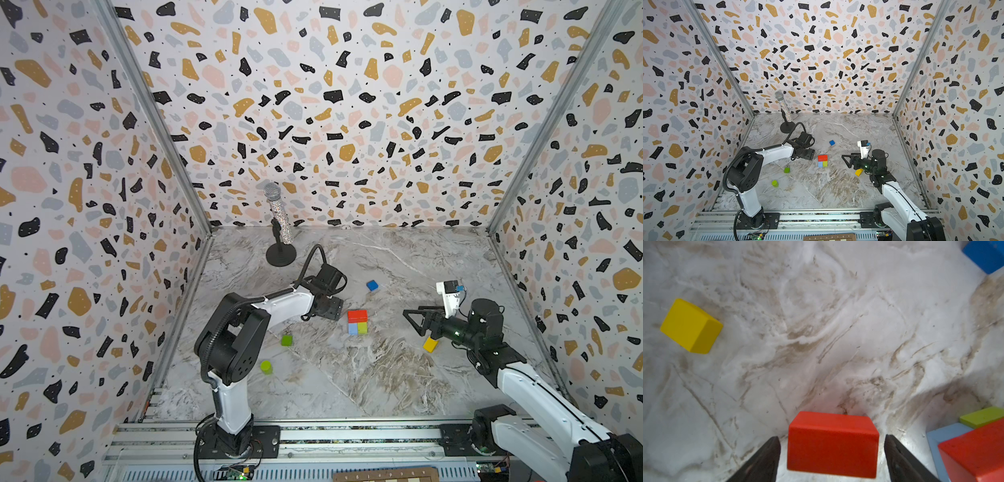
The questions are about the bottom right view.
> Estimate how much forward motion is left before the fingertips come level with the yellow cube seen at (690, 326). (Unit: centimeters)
approximately 5.0 cm
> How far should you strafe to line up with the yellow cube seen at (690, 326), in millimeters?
left by 111 mm
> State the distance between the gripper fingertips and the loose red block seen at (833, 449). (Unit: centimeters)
approximately 0.2 cm
